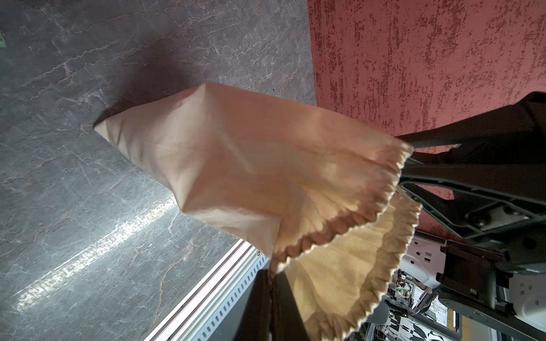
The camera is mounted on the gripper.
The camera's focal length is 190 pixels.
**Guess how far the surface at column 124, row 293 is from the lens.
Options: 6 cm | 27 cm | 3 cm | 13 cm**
27 cm

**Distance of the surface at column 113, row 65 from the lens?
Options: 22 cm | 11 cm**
22 cm

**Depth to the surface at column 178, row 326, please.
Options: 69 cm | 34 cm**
34 cm

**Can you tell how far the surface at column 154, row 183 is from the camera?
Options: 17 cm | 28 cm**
28 cm

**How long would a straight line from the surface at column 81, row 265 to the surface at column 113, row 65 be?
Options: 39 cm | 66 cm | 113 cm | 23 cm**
23 cm

